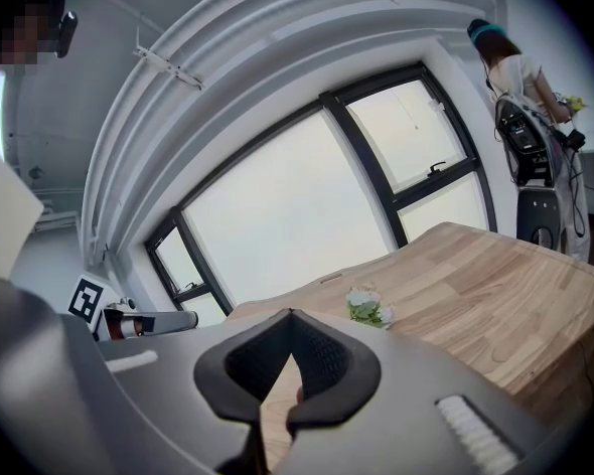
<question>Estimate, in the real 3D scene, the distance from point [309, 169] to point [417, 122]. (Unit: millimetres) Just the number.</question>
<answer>895</answer>
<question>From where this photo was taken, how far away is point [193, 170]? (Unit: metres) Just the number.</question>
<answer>0.946</answer>
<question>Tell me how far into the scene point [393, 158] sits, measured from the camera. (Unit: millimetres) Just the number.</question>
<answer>887</answer>
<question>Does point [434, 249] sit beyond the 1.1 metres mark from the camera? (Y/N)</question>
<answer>N</answer>
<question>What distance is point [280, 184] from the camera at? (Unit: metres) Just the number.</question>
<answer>1.089</answer>
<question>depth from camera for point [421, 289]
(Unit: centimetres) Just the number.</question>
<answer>37.9</answer>
